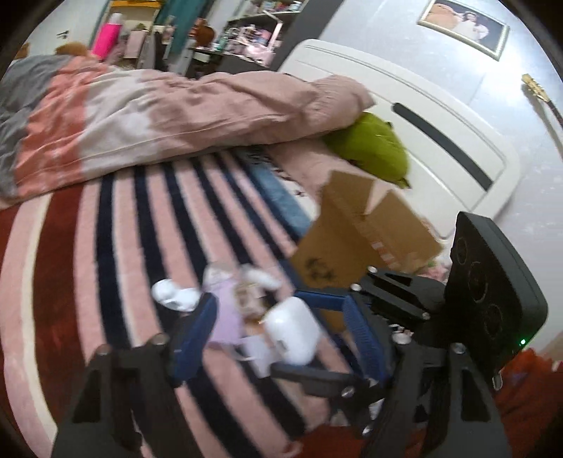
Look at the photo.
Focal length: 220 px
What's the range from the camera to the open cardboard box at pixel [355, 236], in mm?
229mm
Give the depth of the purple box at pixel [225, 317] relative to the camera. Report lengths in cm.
22.9cm
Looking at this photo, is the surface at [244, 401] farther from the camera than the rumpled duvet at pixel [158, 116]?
no
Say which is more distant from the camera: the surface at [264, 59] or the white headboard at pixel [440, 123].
the surface at [264, 59]
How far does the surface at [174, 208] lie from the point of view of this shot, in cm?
34.3cm
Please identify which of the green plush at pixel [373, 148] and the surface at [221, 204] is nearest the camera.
the surface at [221, 204]
